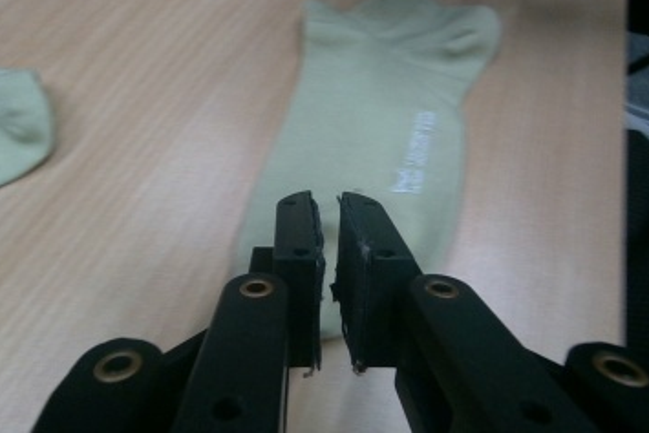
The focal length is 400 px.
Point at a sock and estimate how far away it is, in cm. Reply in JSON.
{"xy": [401, 52], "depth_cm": 19.7}
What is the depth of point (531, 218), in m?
0.16
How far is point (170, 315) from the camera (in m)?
0.13
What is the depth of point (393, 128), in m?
0.17
